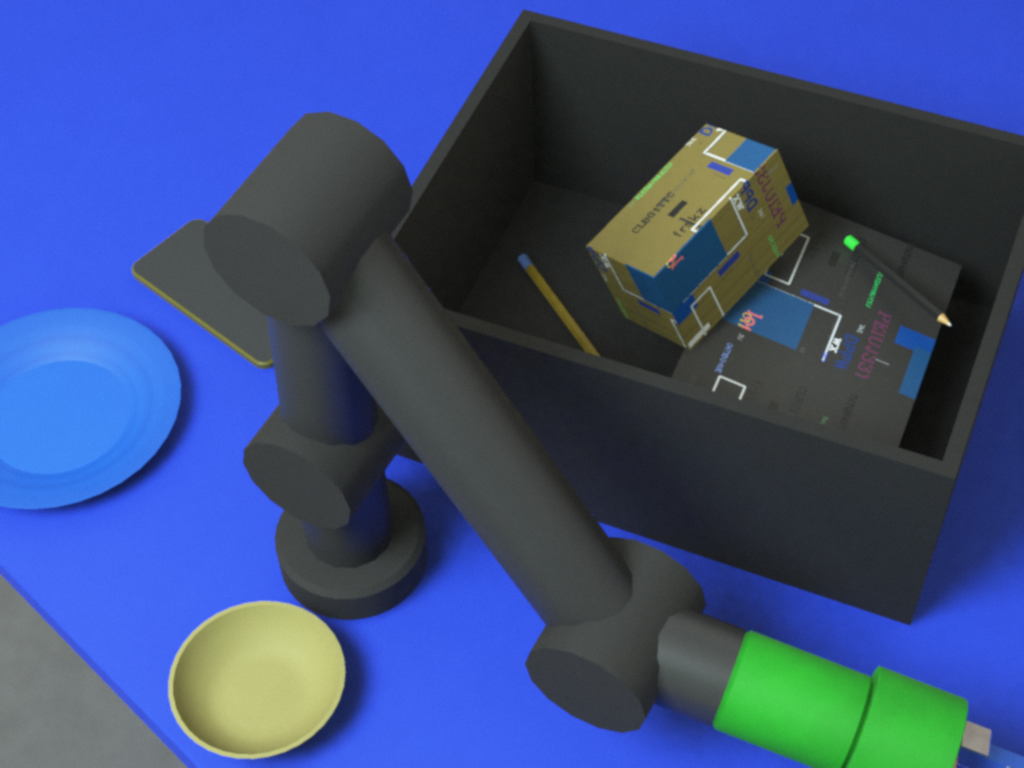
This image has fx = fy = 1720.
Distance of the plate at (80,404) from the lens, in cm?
127
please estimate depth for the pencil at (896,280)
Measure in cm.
121
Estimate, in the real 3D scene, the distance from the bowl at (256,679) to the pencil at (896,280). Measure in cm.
52
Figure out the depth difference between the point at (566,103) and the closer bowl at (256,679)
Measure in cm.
20
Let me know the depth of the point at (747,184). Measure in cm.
115
